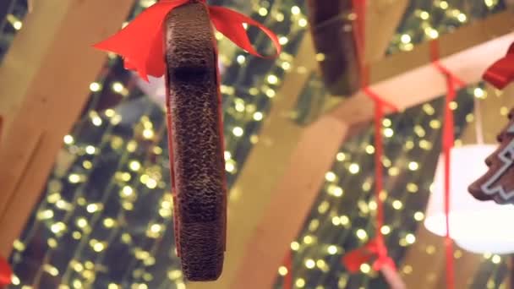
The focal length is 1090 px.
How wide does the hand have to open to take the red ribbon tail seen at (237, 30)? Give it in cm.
2.2 cm

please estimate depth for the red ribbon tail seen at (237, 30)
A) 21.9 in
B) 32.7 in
B)

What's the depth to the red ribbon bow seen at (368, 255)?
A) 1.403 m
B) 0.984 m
A)

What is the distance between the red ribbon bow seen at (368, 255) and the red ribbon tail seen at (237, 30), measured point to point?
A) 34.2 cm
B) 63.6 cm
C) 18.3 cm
B)

